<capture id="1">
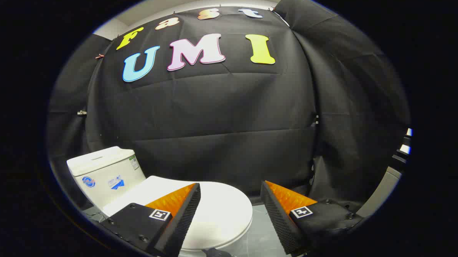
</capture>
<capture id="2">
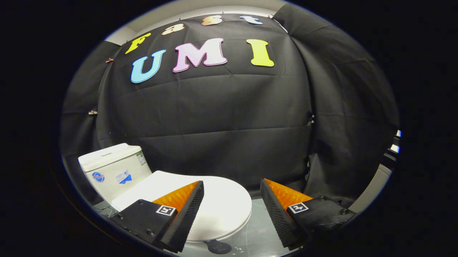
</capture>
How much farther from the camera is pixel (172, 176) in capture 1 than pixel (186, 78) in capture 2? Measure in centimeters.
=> 12.3
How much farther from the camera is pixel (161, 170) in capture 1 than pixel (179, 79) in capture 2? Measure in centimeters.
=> 11.6
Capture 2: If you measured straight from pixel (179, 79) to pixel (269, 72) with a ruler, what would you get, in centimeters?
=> 58.1
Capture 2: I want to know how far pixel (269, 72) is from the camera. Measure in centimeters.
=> 63.1
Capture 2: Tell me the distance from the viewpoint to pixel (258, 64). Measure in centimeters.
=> 61.4
